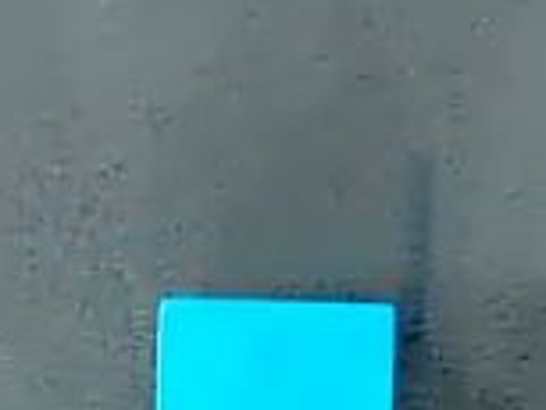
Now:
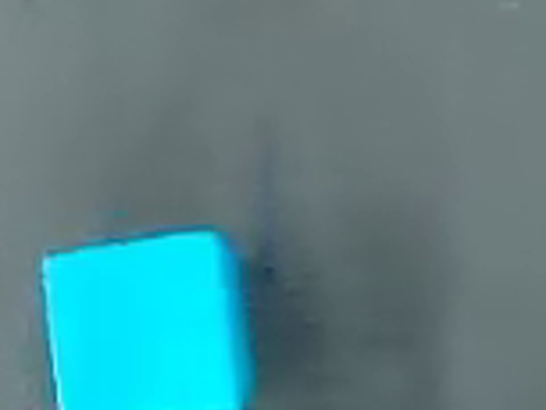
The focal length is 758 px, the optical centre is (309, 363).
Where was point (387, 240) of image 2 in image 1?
out of view
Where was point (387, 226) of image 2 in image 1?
out of view
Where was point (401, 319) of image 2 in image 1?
out of view
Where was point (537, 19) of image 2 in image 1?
out of view
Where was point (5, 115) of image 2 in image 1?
[106, 78]
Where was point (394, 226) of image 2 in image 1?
out of view
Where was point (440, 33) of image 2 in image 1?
out of view
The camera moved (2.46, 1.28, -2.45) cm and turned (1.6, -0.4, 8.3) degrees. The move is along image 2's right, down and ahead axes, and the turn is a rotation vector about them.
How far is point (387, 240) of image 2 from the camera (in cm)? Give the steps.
Same point in image 1: out of view, so can't triangulate
Depth by eye: about 14.6 cm
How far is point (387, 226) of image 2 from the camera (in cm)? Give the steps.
Same point in image 1: out of view, so can't triangulate
Depth by eye: about 14.6 cm
